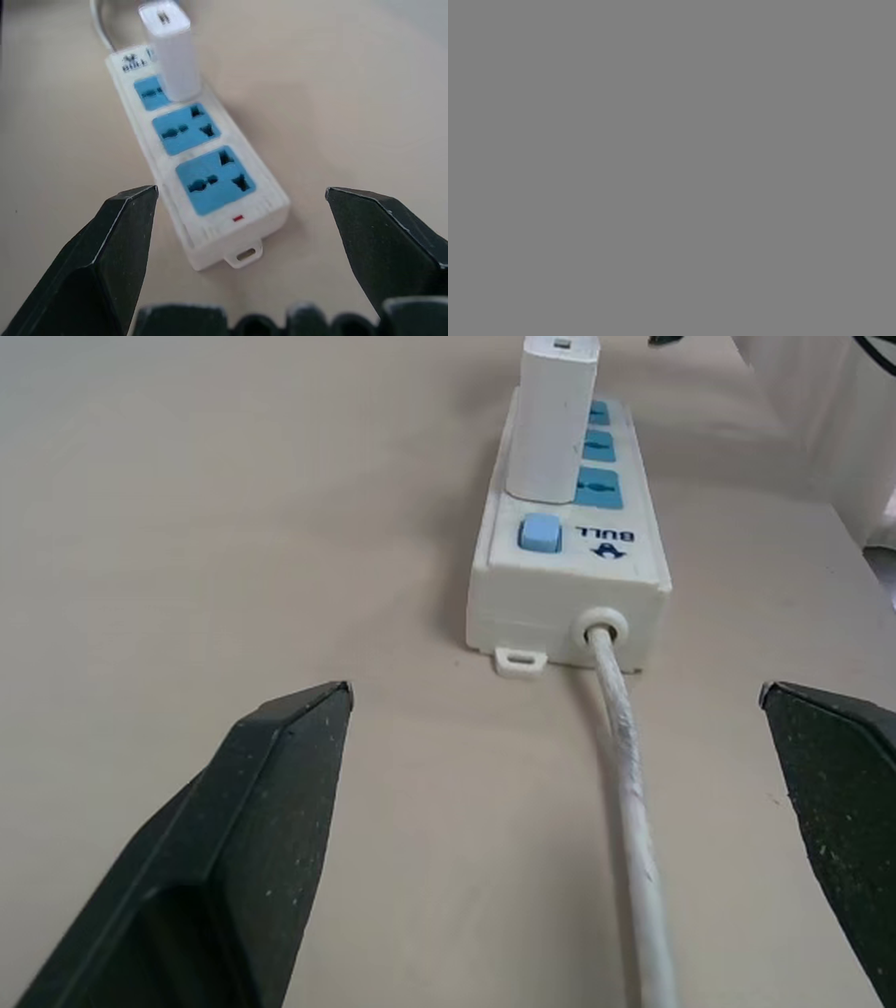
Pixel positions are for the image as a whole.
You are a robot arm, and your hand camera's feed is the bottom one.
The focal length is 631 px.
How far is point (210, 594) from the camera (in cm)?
22.0
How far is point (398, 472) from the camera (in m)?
0.30
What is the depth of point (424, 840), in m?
0.15
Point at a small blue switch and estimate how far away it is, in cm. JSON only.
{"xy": [537, 534], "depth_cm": 18.9}
